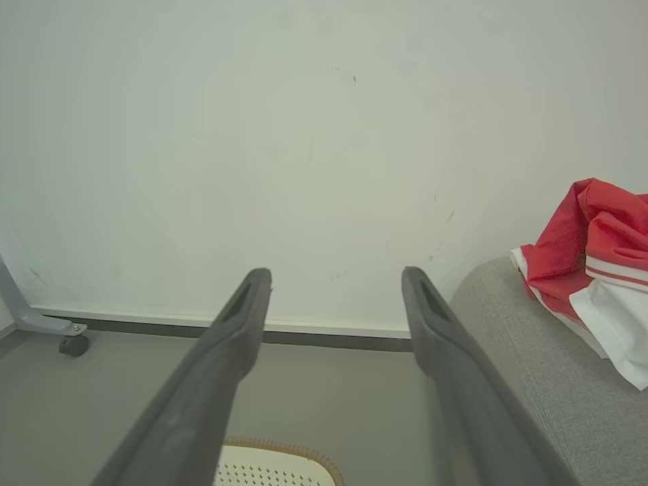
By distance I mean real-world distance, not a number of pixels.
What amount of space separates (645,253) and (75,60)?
908 millimetres

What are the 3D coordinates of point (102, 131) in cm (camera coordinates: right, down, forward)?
(-44.2, -22.3, 70.0)

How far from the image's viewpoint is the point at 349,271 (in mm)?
700

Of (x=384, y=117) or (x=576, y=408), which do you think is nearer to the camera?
(x=576, y=408)

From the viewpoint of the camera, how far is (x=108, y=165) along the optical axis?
0.726 m

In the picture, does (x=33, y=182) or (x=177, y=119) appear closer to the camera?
(x=177, y=119)

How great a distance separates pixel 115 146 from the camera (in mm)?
707

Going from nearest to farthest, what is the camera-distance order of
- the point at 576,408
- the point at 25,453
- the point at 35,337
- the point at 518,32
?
1. the point at 576,408
2. the point at 518,32
3. the point at 25,453
4. the point at 35,337

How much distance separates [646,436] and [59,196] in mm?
1049

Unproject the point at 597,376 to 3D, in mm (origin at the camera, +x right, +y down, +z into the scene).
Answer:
(243, 118, 260)

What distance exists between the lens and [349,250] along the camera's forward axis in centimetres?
68.2

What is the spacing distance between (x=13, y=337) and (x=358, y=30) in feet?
3.657

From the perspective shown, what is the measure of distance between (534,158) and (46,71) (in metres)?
0.928

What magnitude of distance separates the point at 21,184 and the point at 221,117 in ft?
1.780

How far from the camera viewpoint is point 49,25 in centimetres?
63.9

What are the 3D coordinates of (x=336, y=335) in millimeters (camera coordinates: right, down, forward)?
(31, 219, 769)

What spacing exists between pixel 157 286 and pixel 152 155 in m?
0.317

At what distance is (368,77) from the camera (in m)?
0.557

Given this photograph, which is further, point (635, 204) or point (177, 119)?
point (177, 119)

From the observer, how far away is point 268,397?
0.679 metres

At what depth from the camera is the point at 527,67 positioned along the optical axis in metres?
0.498

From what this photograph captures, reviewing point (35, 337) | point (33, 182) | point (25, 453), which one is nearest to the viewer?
point (25, 453)

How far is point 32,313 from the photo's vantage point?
86.2 cm
